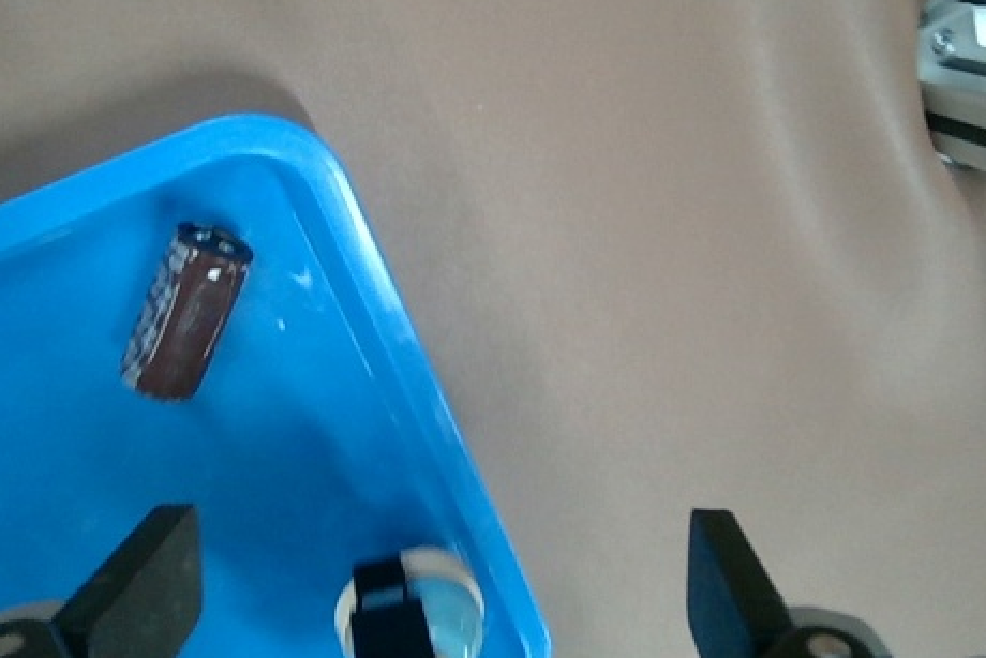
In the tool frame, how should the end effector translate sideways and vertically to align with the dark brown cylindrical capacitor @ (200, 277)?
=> left 93 millimetres; up 39 millimetres
